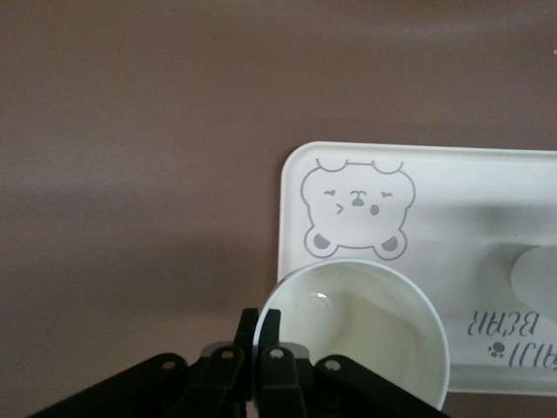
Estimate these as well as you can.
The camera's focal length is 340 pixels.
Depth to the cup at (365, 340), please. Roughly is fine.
8 in
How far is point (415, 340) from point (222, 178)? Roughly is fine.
8 in
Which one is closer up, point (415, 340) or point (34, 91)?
point (415, 340)
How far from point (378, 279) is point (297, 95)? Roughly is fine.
8 in
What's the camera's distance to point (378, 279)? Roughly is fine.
7 in
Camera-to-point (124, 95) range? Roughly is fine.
12 in
